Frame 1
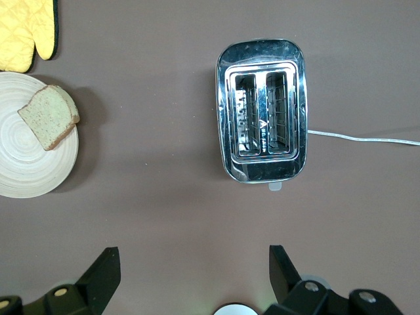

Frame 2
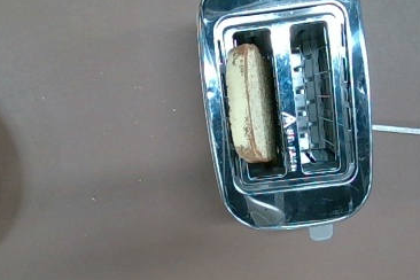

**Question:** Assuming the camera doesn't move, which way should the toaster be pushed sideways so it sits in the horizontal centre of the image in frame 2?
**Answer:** left

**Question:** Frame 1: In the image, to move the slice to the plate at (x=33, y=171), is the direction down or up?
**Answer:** down

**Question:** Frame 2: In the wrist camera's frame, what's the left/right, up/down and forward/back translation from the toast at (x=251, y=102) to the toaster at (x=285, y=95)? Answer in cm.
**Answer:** right by 3.2 centimeters, up by 1.0 centimeters and forward by 1.9 centimeters

